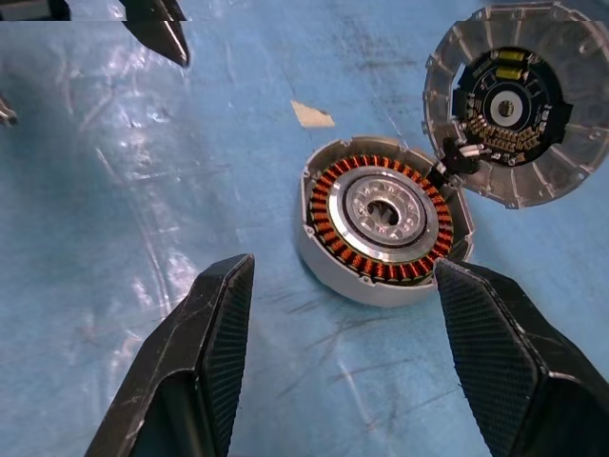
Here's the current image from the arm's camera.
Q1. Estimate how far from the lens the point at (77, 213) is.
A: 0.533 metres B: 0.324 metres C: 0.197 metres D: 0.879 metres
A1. C

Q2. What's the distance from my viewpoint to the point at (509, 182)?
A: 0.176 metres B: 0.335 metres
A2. A

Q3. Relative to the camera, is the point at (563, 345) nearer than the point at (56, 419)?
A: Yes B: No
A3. A

